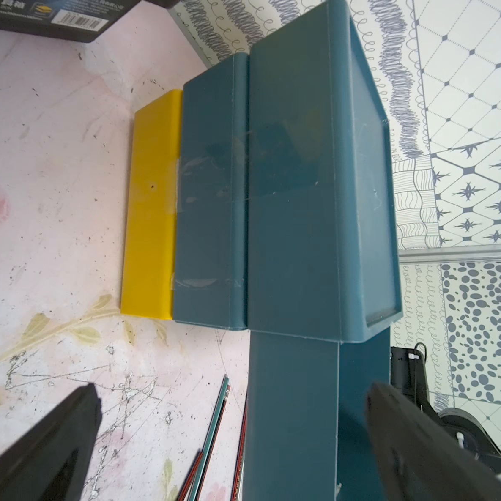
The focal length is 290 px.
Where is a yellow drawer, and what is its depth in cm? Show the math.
Location: (151, 204)
Edges: (146, 317), (156, 99)
Span in pixels = √((156 − 146)² + (317 − 99)²) = 218 px
Real span ≈ 19.5 cm
Distance = focal length × real span ÷ span in pixels = 290 × 19.5 ÷ 218 = 25.9 cm
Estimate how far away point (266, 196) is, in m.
0.195
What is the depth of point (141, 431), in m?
0.295
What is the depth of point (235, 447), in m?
0.413
